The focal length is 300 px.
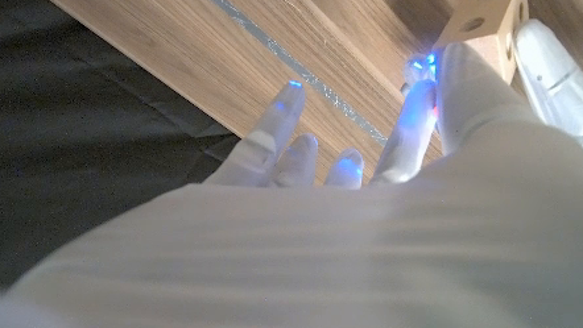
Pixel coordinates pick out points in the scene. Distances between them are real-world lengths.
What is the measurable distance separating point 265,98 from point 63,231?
34.6cm

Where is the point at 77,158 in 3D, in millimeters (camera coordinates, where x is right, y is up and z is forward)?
(-323, 6, 513)

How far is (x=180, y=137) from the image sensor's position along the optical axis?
574mm

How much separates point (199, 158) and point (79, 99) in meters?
0.193

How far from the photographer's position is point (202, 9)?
400 mm

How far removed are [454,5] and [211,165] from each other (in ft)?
1.528

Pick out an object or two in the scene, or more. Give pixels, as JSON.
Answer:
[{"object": "block", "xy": [490, 15]}]

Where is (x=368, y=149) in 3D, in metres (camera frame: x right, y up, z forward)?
(0.126, 0.021, 0.460)

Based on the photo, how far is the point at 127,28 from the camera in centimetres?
50.3

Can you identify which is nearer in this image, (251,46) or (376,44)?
(376,44)

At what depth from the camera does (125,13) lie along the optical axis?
18.73 inches

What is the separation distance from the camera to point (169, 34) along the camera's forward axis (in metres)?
0.470

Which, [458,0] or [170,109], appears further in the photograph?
[170,109]

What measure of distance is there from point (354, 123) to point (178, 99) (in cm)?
33.8

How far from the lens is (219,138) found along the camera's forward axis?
23.68 inches

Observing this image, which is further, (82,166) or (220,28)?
(82,166)

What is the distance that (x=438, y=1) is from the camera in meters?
0.255

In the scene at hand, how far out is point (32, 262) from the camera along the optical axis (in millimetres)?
469
